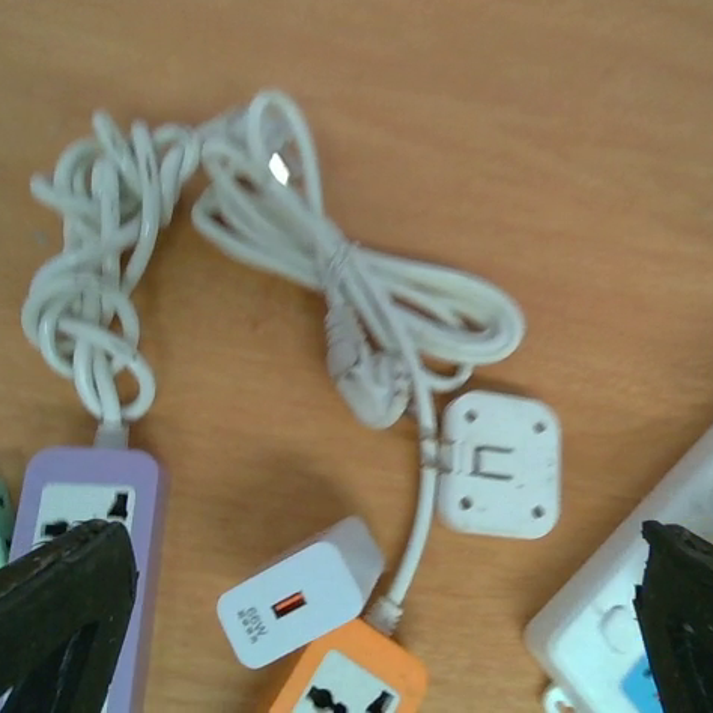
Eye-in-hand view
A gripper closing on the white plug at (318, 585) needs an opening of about 2.9 centimetres.
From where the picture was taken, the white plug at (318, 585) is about 20.2 centimetres away.
